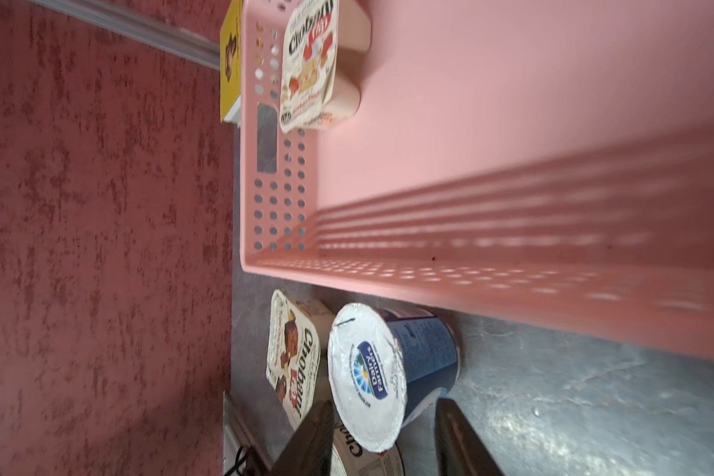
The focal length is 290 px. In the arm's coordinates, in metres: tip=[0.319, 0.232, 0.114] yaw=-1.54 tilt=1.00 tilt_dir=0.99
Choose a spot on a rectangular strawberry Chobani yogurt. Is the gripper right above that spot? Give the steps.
Rectangular strawberry Chobani yogurt: at (300, 319)
Spot straight below the gripper: (526, 358)
Offset right in the picture ≈ -0.190 m
Offset up in the picture ≈ -0.002 m
Picture right, in the arm's axes = (cos(yaw), sin(yaw)) = (cos(-1.54), sin(-1.54)) = (0.031, -1.000)
Picture up, in the arm's axes = (-sin(yaw), cos(yaw)) = (1.000, 0.031)
Move = offset right * picture right + offset up * picture up = -0.190 * (0.031, -1.000) + (-0.002) * (1.000, 0.031) = (-0.008, 0.190) m
Goal = tip + move = (0.319, 0.232) + (-0.008, 0.190) = (0.311, 0.422) m
Length of the move = sqrt((-0.008)^2 + 0.190^2) = 0.190 m
Lined up (within 0.02 m)? 0.190 >= 0.02, so no
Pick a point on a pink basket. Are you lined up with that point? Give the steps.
Pink basket: at (555, 174)
Spot straight below the gripper: (526, 358)
Offset right in the picture ≈ 0.018 m
Offset up in the picture ≈ 0.089 m
Picture right, in the arm's axes = (cos(yaw), sin(yaw)) = (cos(-1.54), sin(-1.54)) = (0.031, -1.000)
Picture up, in the arm's axes = (-sin(yaw), cos(yaw)) = (1.000, 0.031)
Move = offset right * picture right + offset up * picture up = 0.018 * (0.031, -1.000) + 0.089 * (1.000, 0.031) = (0.090, -0.015) m
Goal = tip + move = (0.319, 0.232) + (0.090, -0.015) = (0.409, 0.217) m
Length of the move = sqrt(0.090^2 + (-0.015)^2) = 0.091 m
Lined up (within 0.02 m)? 0.091 >= 0.02, so no
